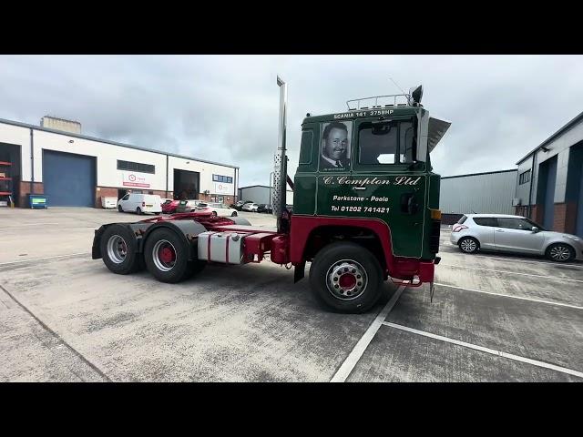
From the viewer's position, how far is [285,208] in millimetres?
5301

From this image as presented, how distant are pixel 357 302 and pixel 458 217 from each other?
31070mm

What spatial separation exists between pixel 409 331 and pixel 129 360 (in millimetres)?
3454

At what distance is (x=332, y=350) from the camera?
3346 millimetres

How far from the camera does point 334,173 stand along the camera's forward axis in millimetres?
4508

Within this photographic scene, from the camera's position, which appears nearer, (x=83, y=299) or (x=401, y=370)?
(x=401, y=370)

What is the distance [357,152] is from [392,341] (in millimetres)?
2712

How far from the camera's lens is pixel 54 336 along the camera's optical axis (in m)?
3.48

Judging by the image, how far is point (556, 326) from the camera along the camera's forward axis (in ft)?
14.3

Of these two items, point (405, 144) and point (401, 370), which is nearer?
point (401, 370)

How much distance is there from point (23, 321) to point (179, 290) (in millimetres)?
2154

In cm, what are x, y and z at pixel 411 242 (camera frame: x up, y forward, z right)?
(-35, 415, 174)

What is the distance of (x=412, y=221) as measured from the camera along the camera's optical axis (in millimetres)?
4117

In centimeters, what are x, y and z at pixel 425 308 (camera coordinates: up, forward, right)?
(-155, 493, 232)

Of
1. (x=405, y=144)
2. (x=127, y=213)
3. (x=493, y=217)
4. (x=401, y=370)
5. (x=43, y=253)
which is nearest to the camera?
(x=401, y=370)

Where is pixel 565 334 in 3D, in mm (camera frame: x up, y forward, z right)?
(-1652, 4070, 3893)

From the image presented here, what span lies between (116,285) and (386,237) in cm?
513

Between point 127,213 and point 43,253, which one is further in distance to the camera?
point 127,213

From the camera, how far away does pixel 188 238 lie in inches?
222

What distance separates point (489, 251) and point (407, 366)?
1115 centimetres

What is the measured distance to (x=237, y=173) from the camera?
1984 inches

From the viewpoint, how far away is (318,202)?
15.1 ft

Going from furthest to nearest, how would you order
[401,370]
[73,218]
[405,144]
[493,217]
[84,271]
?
[73,218] > [493,217] > [84,271] > [405,144] > [401,370]
